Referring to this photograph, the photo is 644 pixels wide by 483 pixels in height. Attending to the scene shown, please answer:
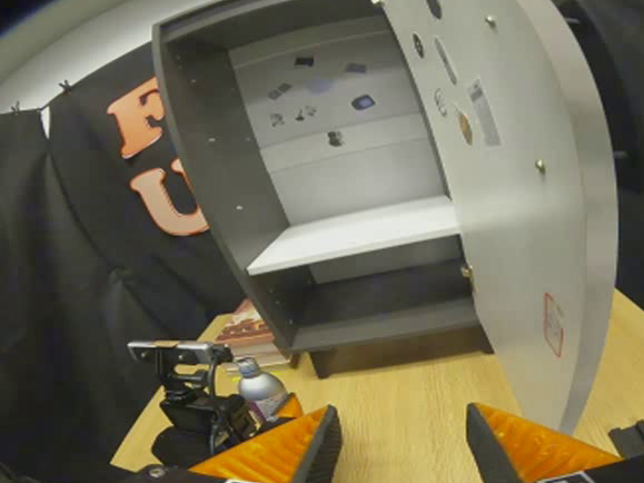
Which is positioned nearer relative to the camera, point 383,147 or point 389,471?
point 389,471

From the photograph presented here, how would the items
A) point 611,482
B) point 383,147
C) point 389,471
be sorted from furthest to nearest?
1. point 383,147
2. point 389,471
3. point 611,482

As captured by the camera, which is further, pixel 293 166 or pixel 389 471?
pixel 293 166

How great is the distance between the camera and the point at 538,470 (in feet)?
0.203

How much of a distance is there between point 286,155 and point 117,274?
85.5cm

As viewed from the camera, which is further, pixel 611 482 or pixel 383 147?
pixel 383 147

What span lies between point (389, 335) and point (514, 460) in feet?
1.997

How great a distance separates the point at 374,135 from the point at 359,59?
0.244 metres

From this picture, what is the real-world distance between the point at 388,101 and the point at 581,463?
2.815 feet

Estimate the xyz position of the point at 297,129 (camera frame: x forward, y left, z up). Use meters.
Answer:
(0.813, 0.075, 0.325)

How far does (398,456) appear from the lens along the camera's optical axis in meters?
0.443

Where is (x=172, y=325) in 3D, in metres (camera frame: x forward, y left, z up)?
(1.269, 0.648, -0.361)

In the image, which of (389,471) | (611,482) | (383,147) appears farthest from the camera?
(383,147)

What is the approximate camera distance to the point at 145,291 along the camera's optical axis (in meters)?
1.183

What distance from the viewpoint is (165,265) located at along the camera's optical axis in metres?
1.158

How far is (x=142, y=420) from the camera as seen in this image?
71.5 cm

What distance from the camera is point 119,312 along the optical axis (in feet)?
3.854

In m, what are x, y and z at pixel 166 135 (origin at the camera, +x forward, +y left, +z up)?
(0.923, 0.518, 0.403)

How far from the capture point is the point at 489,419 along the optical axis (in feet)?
0.354

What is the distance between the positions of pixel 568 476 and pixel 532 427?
0.047m

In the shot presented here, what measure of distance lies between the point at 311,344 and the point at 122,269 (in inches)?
34.98

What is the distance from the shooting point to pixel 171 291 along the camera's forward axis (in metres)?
1.209

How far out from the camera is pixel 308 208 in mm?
905
